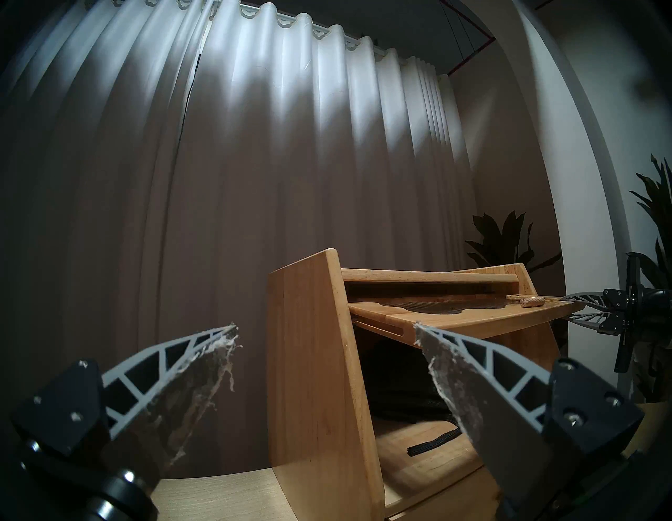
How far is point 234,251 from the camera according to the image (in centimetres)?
101.0

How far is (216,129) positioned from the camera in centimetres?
107.5

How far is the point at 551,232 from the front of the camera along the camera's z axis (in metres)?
1.361

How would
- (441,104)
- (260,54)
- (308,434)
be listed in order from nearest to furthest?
(308,434)
(260,54)
(441,104)

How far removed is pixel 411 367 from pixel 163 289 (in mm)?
879

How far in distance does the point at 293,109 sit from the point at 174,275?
3.284 ft

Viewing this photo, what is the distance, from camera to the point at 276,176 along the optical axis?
117.0 cm

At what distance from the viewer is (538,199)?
4.731 feet

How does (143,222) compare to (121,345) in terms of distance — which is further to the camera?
(143,222)

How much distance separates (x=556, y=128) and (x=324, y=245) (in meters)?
1.119

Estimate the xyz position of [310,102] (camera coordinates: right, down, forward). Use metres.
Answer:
(-0.121, -0.857, 1.332)

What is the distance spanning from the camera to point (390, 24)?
1.763 m

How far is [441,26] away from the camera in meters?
1.840

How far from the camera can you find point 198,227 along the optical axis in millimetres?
966

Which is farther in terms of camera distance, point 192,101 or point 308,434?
point 192,101

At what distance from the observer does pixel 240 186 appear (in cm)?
107.9

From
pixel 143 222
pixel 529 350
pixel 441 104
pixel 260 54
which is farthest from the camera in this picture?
pixel 441 104

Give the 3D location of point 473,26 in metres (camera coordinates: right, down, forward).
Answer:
(1.254, -2.075, 1.800)

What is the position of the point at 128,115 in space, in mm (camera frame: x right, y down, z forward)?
(-854, -600, 898)

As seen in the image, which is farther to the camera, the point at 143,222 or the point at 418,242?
the point at 418,242

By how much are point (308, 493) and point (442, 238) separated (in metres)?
1.475

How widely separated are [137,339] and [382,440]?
2.895 ft

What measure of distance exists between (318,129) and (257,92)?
368 mm
